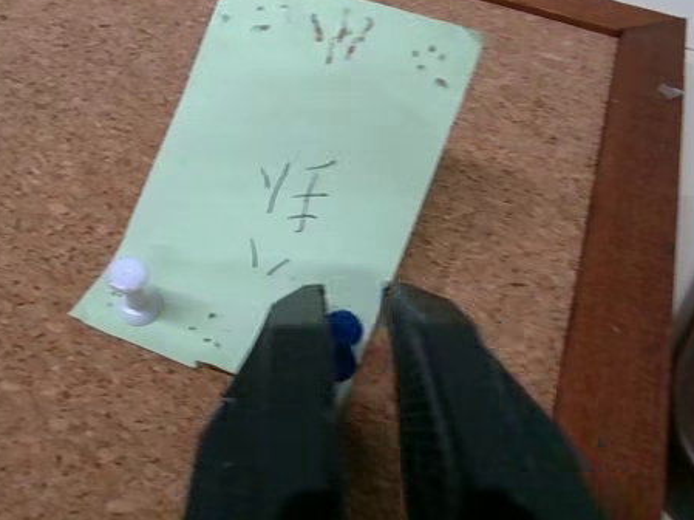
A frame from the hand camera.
- Next: depth of point 501,118 minus depth of the blue-headed pushpin at 345,331.
- 54 mm
- Tell me how far into the scene point 595,164 sits, measured from the camera.
- 148 mm
- What's the depth of point 161,347 in this frame?
- 104 mm
- Point 82,180: less than 100 mm from camera? Yes or no?
- no
- Point 235,421 vs point 413,249, which is nearer the lens?
- point 235,421
- How far is the blue-headed pushpin at 345,331 located from point 235,421?
- 36 mm
